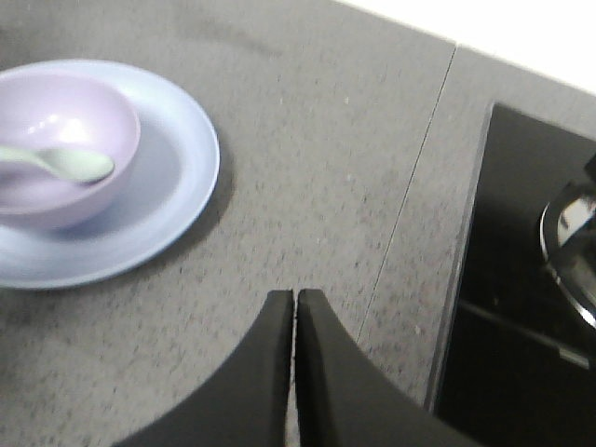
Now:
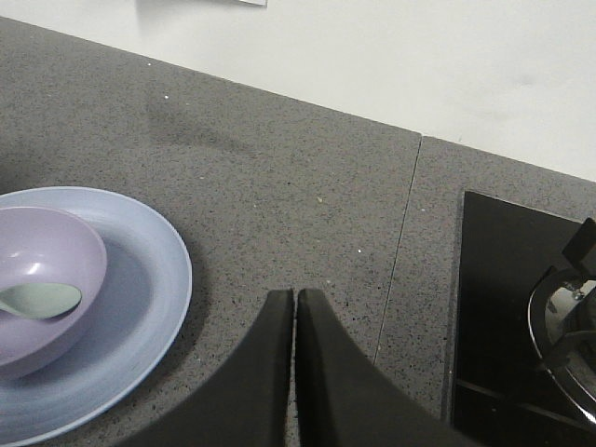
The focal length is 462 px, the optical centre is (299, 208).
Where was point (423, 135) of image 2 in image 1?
[458, 43]
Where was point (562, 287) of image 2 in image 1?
[577, 200]
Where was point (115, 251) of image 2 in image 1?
[146, 129]
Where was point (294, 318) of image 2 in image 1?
on the gripper
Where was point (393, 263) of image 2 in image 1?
[413, 166]
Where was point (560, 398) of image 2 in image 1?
[560, 297]
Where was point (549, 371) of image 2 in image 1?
[555, 271]
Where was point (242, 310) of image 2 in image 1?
[264, 196]
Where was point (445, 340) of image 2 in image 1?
[456, 239]
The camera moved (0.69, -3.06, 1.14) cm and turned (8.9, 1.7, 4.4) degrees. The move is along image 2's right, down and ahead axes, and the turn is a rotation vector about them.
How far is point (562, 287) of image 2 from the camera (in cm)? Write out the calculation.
Match in image 1: (577, 200)
Lens distortion: small
Without the rotation = (577, 200) rotated by (-8.9, -1.7, -4.4) degrees = (562, 251)
Shift in y = 251 - 287 = -36 px
Pixels from centre = 251 - 208 = 43 px
Depth = (focal length × move down - pixels from centre × move ahead) / shift = (462 × (-3.06) - 43 × 1.14) / (-36) = (-1413.72 - 49.02) / (-36) = -1462.74 / (-36) = 40.6 cm
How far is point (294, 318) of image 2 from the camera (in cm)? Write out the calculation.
Match in image 1: it moves with the camera, so can't triangulate
Depth by eye ≈ 10.5 cm
